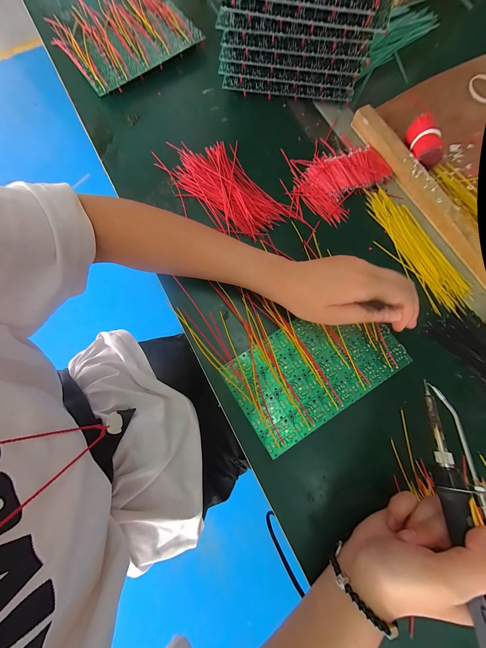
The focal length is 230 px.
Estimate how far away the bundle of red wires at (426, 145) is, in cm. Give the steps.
Opposite edges: (413, 121), (439, 162)
Physical span ≈ 5.8 cm
Apparent span = √((439 − 413)² + (162 − 121)²) = 49 px
Depth = focal length × physical span ÷ apparent span = 230 × 5.8 ÷ 49 = 27.2 cm
